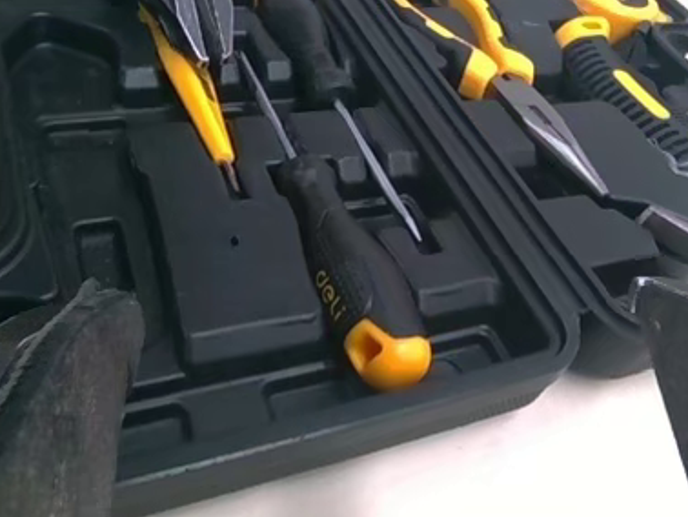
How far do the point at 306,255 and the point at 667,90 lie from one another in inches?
7.88

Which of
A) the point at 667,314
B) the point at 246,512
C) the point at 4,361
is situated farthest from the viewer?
the point at 246,512

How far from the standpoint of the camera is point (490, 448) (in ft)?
0.609

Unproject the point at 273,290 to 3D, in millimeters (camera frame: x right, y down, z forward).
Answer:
(-19, 8, 192)

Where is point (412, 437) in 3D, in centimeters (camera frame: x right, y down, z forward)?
(1.7, 4.5, 18.0)

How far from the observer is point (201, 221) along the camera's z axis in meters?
0.204

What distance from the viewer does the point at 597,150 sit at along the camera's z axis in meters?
0.265

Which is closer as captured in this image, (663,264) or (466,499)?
(466,499)

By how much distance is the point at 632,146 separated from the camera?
0.892ft

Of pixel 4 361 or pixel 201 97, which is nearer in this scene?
pixel 4 361

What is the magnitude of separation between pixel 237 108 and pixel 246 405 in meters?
0.125

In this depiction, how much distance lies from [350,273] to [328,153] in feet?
0.183

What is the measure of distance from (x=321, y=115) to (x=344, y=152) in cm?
2.0

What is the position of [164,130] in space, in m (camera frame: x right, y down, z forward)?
(-0.058, -0.042, 0.228)

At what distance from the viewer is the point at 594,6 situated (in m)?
0.344

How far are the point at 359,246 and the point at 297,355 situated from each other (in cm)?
3.8

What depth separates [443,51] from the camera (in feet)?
0.944

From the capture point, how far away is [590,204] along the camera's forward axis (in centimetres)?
24.0

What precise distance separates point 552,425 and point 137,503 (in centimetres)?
10.9

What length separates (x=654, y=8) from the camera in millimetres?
355

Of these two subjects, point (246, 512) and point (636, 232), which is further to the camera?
point (636, 232)

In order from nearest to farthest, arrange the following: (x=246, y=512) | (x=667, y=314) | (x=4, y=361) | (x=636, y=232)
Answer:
(x=4, y=361) → (x=667, y=314) → (x=246, y=512) → (x=636, y=232)

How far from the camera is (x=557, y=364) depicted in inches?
7.25
